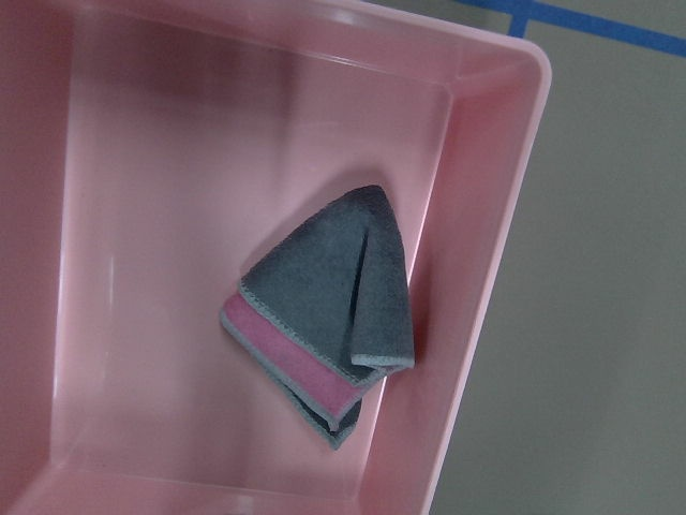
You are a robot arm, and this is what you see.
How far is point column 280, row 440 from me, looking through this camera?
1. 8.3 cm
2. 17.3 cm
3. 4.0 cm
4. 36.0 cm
4

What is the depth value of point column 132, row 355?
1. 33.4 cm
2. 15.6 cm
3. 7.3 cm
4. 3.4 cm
1

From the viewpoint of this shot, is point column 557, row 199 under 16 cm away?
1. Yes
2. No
2

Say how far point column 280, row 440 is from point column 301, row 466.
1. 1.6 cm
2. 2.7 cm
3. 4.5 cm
2

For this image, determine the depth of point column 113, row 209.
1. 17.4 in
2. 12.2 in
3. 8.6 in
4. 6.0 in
2

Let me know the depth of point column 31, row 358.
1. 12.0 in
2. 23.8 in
1

